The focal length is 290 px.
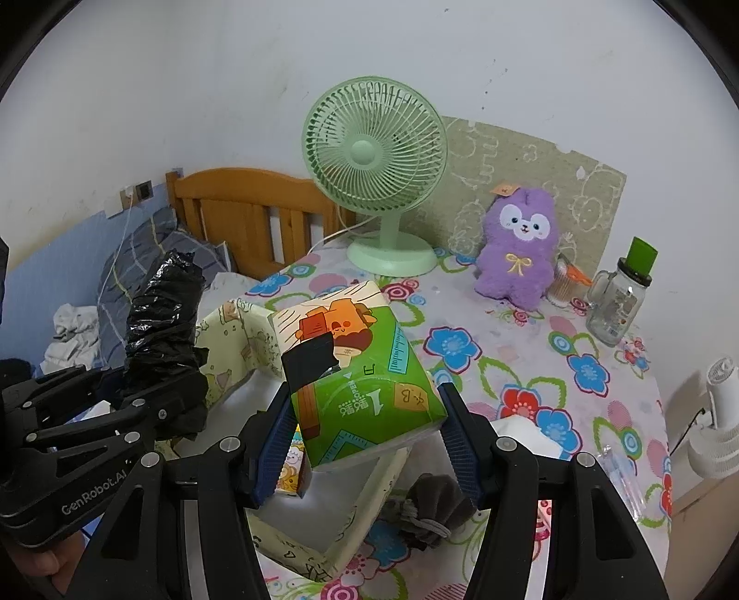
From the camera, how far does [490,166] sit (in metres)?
0.453

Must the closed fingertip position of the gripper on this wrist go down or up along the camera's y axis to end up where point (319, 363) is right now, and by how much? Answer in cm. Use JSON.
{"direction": "up", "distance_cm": 1.9}

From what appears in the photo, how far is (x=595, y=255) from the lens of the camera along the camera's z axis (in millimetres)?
421

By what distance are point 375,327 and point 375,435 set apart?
0.042 metres

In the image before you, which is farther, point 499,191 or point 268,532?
point 499,191

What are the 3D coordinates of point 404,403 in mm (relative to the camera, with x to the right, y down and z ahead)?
(13, 30, 95)

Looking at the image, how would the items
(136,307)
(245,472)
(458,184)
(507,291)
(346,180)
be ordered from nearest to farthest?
(245,472), (136,307), (346,180), (507,291), (458,184)

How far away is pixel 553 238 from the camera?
395 millimetres

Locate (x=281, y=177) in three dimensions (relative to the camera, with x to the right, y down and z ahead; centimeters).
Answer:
(-22.5, -36.5, 66.0)

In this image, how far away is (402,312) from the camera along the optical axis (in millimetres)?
408

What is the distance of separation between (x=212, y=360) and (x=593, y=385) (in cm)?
46.6

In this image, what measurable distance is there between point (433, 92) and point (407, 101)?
0.221 metres

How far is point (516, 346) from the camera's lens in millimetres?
356

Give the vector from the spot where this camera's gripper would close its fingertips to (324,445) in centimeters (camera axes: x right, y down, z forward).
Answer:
(-1.6, 0.8, -4.0)

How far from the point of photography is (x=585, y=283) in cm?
36.5

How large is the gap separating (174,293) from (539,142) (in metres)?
0.575

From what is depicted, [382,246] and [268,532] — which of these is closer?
[268,532]

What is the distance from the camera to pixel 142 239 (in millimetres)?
830

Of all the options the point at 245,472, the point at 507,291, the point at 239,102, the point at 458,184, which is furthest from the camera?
the point at 239,102

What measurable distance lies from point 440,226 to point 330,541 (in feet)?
1.890

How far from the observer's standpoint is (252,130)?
0.652 m

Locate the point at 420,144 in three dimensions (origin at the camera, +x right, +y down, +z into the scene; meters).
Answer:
(0.068, -0.221, 0.314)

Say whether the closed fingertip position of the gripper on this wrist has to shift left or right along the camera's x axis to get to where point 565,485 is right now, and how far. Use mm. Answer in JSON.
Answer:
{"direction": "right", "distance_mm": 56}

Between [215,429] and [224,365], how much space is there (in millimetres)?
65

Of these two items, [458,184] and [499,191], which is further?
[458,184]

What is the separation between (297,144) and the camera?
24.35 inches

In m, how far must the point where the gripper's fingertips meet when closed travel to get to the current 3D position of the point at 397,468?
0.053
